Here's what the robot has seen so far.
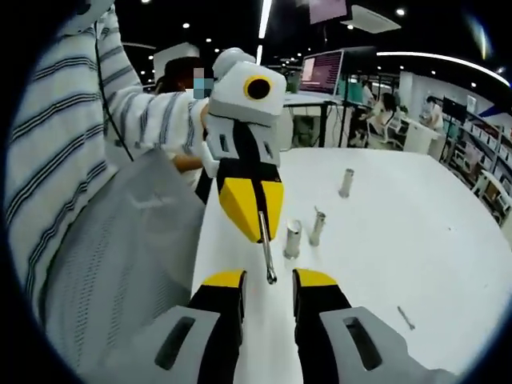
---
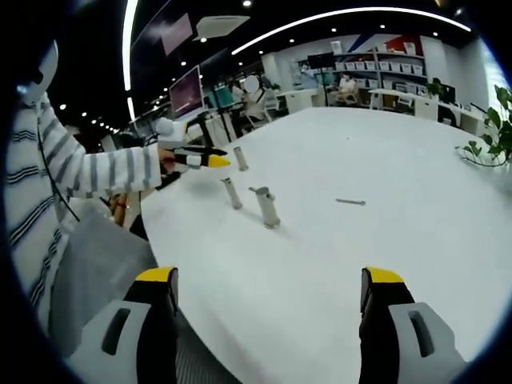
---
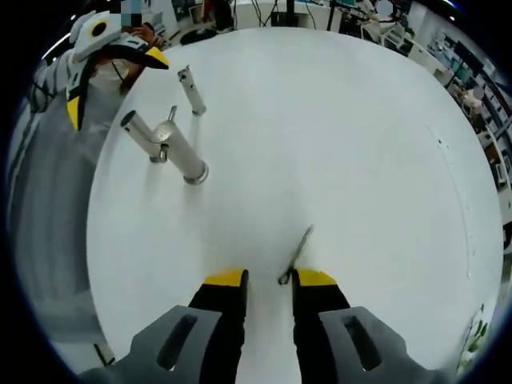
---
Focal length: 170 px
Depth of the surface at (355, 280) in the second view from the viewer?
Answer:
15.4cm
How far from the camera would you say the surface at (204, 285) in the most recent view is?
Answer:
8.4cm
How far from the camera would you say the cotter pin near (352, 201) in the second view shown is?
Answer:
25.5cm
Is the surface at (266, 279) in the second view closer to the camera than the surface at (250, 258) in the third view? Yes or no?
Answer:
no
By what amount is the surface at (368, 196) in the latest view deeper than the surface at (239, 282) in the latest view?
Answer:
4.9cm
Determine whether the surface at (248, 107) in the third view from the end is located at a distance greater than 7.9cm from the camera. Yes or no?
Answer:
yes
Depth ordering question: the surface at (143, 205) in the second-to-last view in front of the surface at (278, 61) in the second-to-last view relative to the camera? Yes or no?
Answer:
yes
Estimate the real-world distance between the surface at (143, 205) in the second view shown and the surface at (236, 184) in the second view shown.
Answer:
34.9cm
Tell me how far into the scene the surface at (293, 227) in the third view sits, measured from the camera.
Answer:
13.2cm
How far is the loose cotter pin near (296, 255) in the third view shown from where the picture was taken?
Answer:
12.5cm
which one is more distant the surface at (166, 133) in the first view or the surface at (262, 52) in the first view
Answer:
the surface at (262, 52) in the first view
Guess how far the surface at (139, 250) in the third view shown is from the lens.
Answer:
12.6cm
